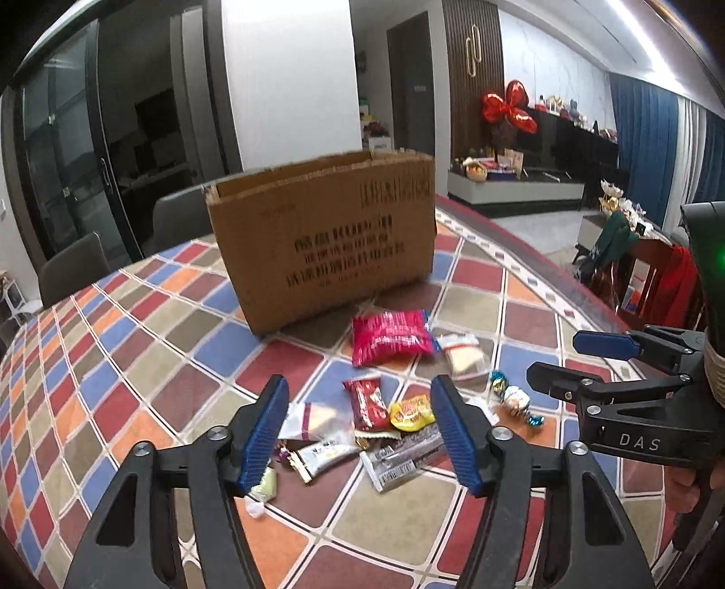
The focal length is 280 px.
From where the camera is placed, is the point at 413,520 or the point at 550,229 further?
the point at 550,229

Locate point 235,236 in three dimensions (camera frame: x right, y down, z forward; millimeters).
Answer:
(-105, -60, 214)

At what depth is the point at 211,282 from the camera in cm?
38.9

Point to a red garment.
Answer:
[671,281]

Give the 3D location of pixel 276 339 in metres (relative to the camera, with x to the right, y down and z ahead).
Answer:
(-0.087, 0.033, 0.284)

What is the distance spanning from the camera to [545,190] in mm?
2154

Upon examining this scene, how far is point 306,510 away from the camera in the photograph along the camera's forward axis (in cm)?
15.2

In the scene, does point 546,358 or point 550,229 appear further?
point 550,229

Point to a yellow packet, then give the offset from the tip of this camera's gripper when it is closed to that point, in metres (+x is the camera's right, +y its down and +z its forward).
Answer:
(410, 412), offset (0.037, 0.041, 0.059)

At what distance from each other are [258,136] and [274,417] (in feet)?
4.267

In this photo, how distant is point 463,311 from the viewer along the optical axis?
296mm

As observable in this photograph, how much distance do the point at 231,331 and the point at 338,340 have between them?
0.129 m

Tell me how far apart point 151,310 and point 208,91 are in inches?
47.05

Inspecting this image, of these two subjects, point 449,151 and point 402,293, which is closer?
point 402,293

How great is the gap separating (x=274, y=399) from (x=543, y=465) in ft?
0.320

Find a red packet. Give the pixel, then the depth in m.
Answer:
(367, 403), 0.199 m

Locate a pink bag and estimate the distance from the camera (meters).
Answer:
(390, 338), 0.247 meters

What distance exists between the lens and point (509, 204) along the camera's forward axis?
7.016 ft

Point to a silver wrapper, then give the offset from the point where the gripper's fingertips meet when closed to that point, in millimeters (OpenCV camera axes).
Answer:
(394, 462), offset (24, 69, 35)

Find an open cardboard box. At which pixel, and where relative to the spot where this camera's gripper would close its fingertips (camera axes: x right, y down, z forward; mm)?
[322,236], offset (-34, -101, 119)

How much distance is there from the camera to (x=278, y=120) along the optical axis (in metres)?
1.007

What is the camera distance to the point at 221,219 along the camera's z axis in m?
0.201

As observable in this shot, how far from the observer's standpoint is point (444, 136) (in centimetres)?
208.4
